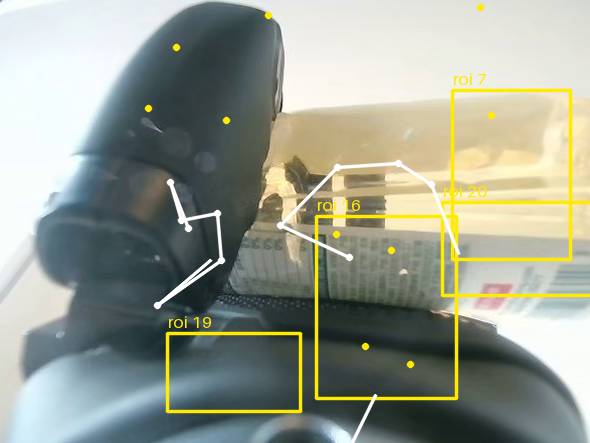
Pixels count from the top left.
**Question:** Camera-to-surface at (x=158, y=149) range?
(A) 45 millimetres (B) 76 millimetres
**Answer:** A

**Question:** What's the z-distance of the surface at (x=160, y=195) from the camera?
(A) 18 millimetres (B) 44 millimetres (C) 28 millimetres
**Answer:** B

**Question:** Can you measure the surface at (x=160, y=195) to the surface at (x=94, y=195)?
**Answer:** 9 millimetres

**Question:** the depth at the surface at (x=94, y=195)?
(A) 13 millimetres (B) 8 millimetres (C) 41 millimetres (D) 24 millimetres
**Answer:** C

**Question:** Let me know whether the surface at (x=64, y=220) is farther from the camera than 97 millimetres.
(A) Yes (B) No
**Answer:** B

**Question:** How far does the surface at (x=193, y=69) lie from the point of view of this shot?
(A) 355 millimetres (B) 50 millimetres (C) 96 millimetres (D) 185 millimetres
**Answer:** B

